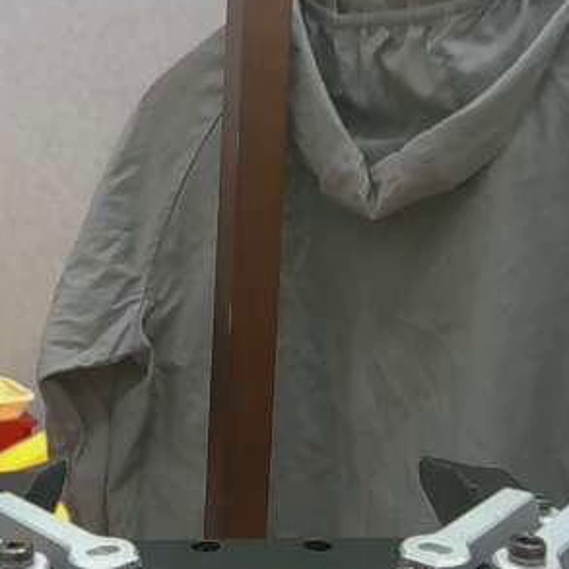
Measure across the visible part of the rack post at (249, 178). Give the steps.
True span ≈ 4.3 cm
Edges: (221, 177), (281, 180)
Span in the image = √((281 - 221)² + (180 - 177)²) = 60 px
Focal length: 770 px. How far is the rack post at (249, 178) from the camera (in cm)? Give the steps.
Distance = focal length × true span / span in the image = 770 × 4.3 / 60 = 55.2 cm
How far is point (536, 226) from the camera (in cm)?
45.7
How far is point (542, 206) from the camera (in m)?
0.456
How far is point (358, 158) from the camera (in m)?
0.491
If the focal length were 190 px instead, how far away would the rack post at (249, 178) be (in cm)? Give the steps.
Distance = focal length × true span / span in the image = 190 × 4.3 / 60 = 13.6 cm
